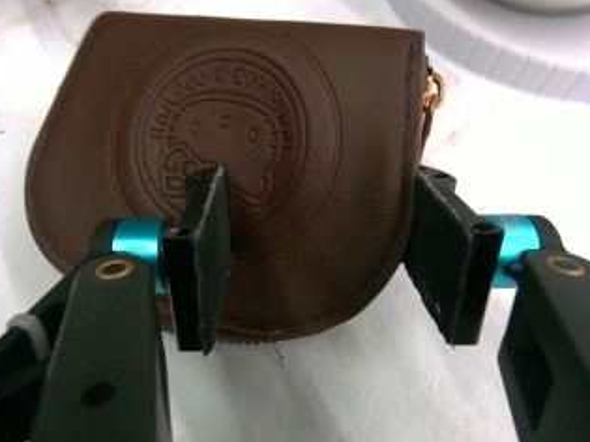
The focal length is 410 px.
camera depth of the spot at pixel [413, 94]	10.0 cm
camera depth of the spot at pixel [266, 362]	11.4 cm
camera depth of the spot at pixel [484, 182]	14.5 cm
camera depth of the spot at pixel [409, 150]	9.8 cm
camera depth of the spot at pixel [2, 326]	11.6 cm
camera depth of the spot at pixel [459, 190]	14.3 cm
